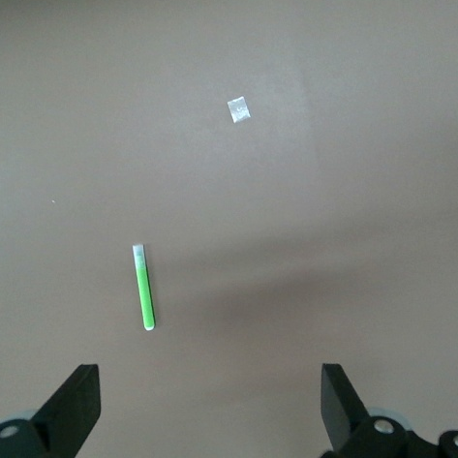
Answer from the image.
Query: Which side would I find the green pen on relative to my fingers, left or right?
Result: left
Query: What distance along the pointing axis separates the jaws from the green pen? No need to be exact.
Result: 39 centimeters
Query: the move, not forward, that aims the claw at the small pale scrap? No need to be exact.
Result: 1 centimeter right, then 19 centimeters up
